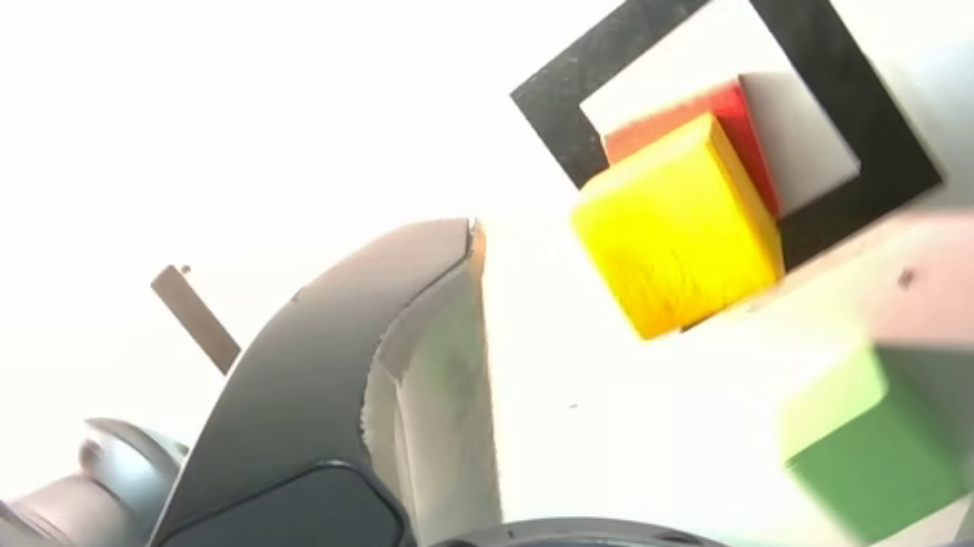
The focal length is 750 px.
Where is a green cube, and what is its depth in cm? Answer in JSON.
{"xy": [870, 448], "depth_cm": 22.7}
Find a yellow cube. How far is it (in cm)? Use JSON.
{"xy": [673, 223], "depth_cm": 17.9}
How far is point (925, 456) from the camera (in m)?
0.223
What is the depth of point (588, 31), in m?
0.247
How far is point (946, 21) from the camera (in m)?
0.215
